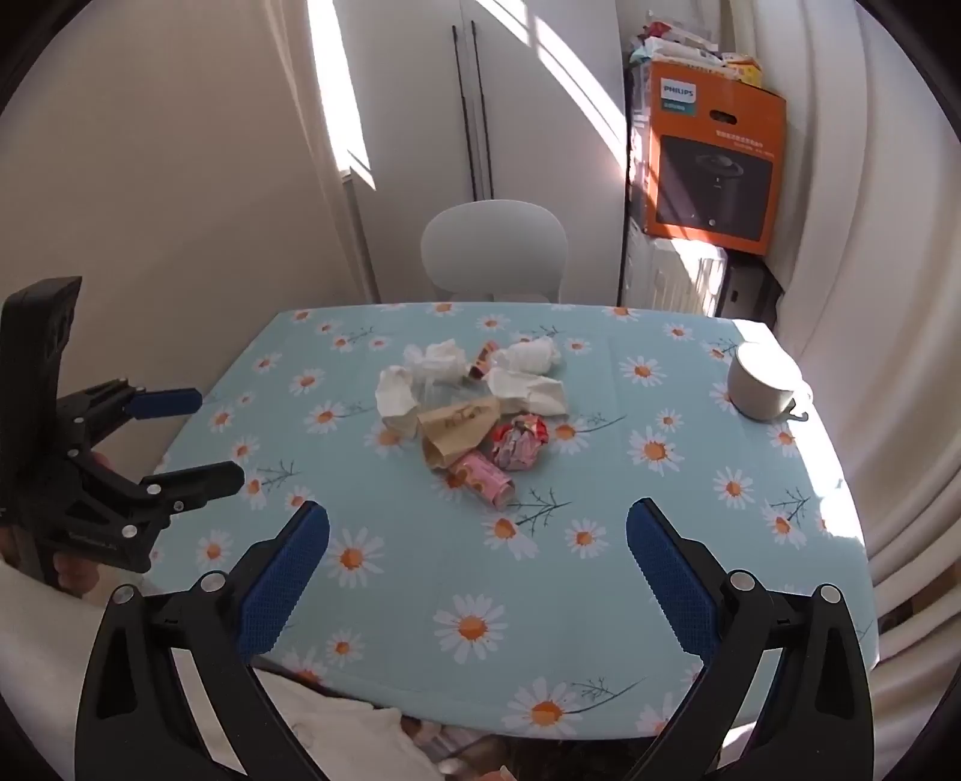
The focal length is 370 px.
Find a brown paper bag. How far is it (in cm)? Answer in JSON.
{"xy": [455, 429], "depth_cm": 37.3}
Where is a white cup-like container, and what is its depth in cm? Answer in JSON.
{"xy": [766, 381], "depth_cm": 33.1}
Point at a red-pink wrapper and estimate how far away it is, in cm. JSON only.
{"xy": [472, 470], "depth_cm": 35.0}
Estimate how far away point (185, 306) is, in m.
0.48
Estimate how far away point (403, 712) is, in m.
0.21
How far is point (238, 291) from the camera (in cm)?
60.6
